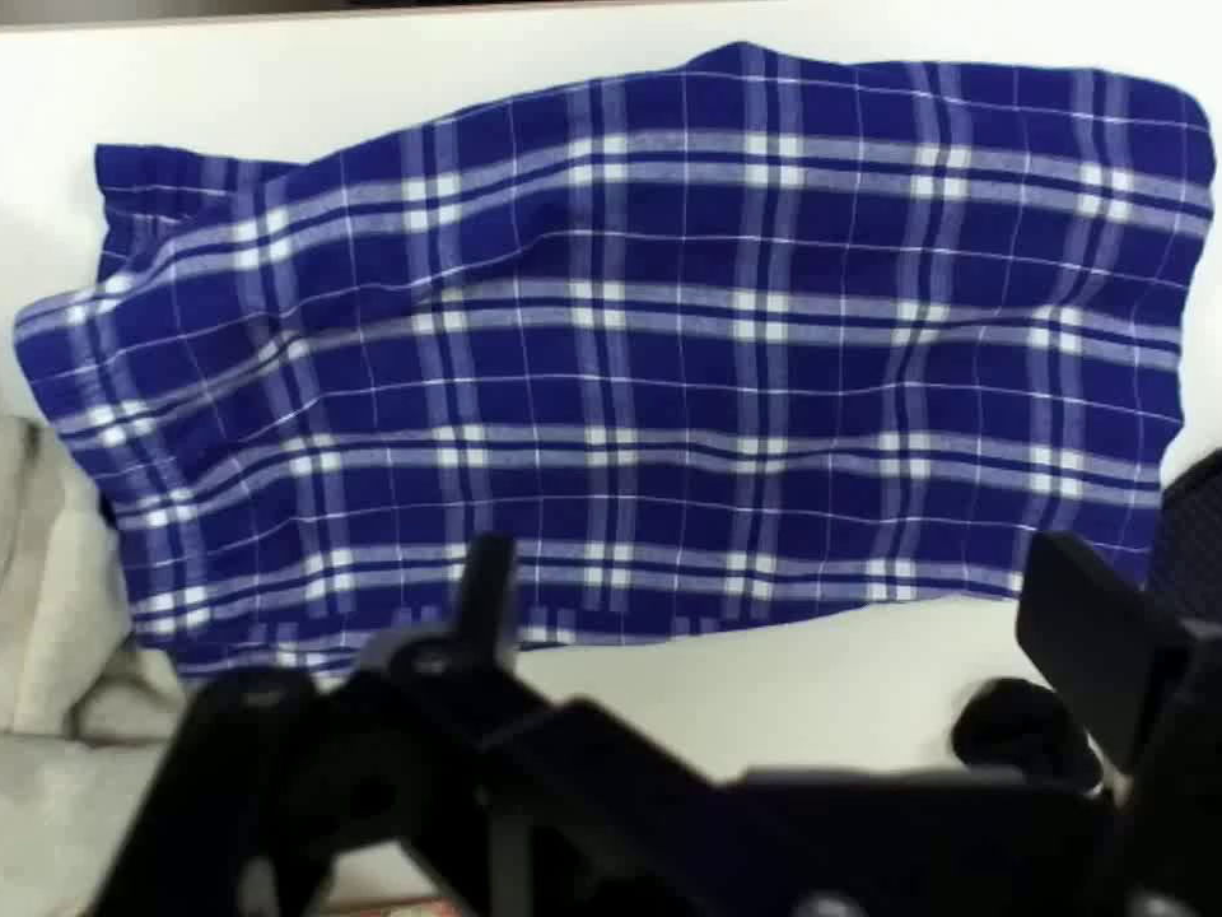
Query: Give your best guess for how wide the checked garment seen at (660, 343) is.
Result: 26.4 cm.
